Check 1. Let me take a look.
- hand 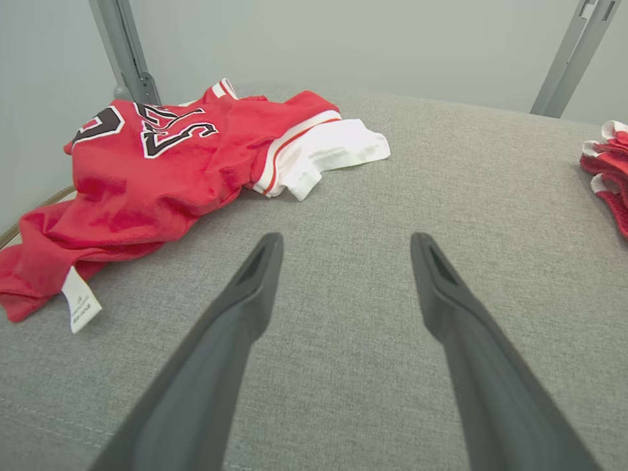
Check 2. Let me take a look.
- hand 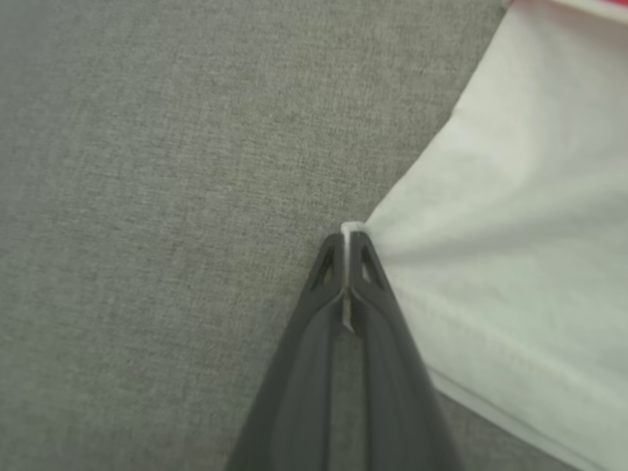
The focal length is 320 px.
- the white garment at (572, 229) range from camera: 0.08 m
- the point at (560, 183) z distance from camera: 0.08 m
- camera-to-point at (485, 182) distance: 0.09 m
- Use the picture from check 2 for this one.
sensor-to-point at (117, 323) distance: 0.10 m
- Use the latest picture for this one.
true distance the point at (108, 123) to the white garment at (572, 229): 0.15 m
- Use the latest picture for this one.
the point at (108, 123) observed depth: 0.12 m
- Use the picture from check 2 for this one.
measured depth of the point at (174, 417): 0.09 m
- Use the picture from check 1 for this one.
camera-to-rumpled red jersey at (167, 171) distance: 0.24 m
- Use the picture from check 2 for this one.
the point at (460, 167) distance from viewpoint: 0.09 m
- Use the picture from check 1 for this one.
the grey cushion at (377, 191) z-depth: 0.28 m
